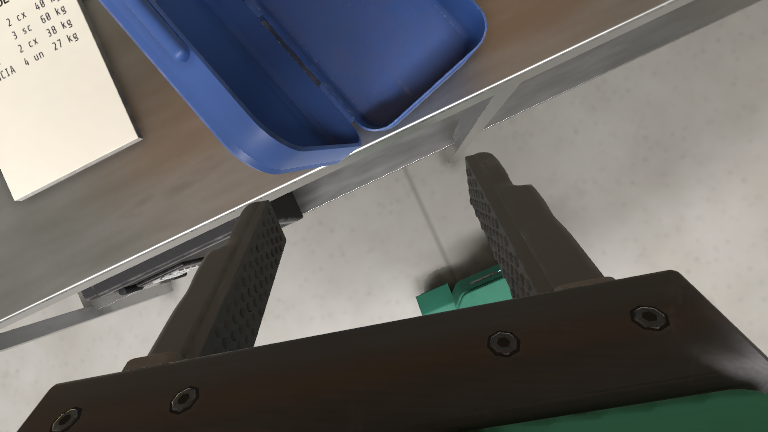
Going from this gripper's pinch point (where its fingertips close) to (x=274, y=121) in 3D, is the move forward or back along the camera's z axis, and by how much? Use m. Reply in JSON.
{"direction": "forward", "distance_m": 0.133}

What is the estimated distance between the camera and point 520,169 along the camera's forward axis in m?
1.234

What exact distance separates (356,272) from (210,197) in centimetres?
92.9

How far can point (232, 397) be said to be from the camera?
61 mm

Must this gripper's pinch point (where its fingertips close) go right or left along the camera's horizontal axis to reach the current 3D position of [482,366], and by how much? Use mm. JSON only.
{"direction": "right", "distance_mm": 19}

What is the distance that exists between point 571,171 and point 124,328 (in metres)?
1.590

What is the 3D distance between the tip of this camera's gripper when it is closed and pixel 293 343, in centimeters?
9.0

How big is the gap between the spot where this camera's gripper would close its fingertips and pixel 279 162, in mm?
87

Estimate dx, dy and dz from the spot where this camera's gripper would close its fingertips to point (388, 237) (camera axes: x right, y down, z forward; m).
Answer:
(0.020, 0.076, 1.126)

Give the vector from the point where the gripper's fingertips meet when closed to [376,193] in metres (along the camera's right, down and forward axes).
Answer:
(-0.019, -0.067, 1.126)

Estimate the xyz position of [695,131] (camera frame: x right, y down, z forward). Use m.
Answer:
(0.938, -0.254, 1.183)

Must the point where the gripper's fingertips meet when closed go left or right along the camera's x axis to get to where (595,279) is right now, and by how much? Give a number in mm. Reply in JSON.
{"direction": "right", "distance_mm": 48}

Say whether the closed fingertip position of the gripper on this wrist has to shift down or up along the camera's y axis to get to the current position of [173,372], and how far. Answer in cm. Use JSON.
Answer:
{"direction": "down", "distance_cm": 3.3}

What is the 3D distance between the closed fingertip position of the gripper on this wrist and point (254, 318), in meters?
0.061

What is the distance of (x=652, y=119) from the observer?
3.915 ft

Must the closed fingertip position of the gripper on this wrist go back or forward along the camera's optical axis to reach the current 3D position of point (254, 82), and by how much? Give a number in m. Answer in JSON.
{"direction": "forward", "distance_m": 0.155}

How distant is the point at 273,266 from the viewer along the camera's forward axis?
139mm

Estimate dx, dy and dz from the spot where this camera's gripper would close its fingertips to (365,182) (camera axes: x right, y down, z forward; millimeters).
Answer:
(-40, -76, 806)

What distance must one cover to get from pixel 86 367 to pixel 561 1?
1.757m

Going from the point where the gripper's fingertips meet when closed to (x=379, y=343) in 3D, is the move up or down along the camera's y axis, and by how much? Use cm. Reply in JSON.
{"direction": "down", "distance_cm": 2.7}
